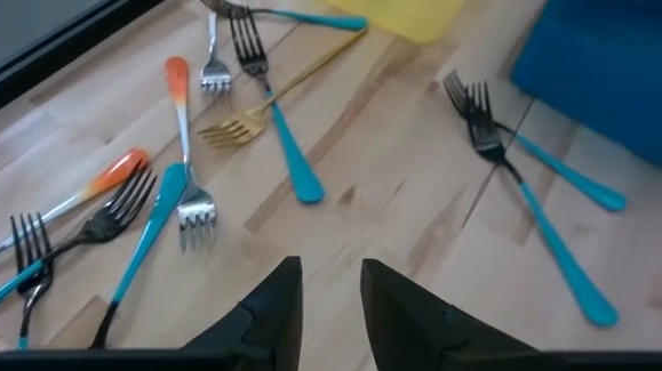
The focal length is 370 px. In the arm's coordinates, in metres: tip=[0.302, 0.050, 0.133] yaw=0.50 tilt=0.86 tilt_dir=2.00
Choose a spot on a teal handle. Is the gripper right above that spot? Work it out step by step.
Teal handle: at (612, 200)
Where the gripper would land: (299, 349)
Offset right in the image ≈ 0.246 m
Offset up in the image ≈ 0.110 m
Image right, in the arm's axes = (cos(yaw), sin(yaw)) = (cos(0.50), sin(0.50)) = (0.878, 0.479)
Image up, in the arm's axes = (-sin(yaw), cos(yaw)) = (-0.479, 0.878)
Move = offset right · image right + offset up · image up = 0.246 · (0.878, 0.479) + 0.110 · (-0.479, 0.878) = (0.163, 0.214) m
Goal = tip + move = (0.302, 0.050) + (0.163, 0.214) = (0.465, 0.264) m
Distance to move = √(0.163² + 0.214²) = 0.269 m
Lined up (within 0.02 m)? 0.269 ≥ 0.02, so no
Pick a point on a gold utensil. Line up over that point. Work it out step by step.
Gold utensil: at (233, 132)
Where the gripper would land: (299, 349)
Offset right in the image ≈ -0.054 m
Offset up in the image ≈ 0.168 m
Image right, in the arm's axes = (cos(yaw), sin(yaw)) = (cos(0.50), sin(0.50)) = (0.878, 0.479)
Image up, in the arm's axes = (-sin(yaw), cos(yaw)) = (-0.479, 0.878)
Move = offset right · image right + offset up · image up = -0.054 · (0.878, 0.479) + 0.168 · (-0.479, 0.878) = (-0.128, 0.122) m
Goal = tip + move = (0.302, 0.050) + (-0.128, 0.122) = (0.174, 0.172) m
Distance to move = √((-0.128)² + 0.122²) = 0.177 m
Lined up before moving (within 0.02 m)? 0.177 ≥ 0.02, so no
